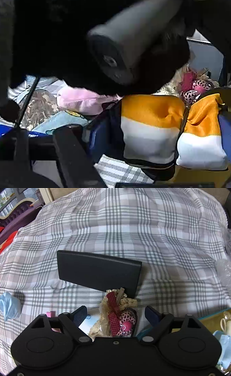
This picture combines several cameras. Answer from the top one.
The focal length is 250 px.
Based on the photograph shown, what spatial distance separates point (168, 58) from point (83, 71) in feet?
0.196

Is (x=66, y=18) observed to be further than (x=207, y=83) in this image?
No

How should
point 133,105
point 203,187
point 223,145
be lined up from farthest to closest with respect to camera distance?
1. point 133,105
2. point 223,145
3. point 203,187

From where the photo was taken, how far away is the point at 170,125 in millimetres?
121

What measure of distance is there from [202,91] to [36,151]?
0.781 feet

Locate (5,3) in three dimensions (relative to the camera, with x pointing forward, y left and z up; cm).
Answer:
(10.7, 5.4, 4.0)

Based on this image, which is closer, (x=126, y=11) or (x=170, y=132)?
(x=170, y=132)

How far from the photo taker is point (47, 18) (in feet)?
0.438

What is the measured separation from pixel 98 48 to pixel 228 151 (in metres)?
0.085

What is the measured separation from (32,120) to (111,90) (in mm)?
186

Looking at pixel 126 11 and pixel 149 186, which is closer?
pixel 149 186

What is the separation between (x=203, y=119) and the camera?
0.394ft

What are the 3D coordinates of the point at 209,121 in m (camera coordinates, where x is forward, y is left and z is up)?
(0.117, -0.045, -0.014)

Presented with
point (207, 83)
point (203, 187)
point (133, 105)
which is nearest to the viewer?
point (203, 187)

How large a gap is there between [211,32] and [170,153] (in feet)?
0.516

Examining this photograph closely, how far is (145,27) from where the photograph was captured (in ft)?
0.470

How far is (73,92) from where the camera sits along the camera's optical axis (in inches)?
13.08

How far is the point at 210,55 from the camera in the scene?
358mm

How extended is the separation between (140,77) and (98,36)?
1.88 inches

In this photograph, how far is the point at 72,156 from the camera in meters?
0.077

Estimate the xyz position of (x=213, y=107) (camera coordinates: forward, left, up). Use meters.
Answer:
(0.123, -0.050, -0.008)

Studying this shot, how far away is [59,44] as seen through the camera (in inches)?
5.62

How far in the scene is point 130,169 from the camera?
0.839ft
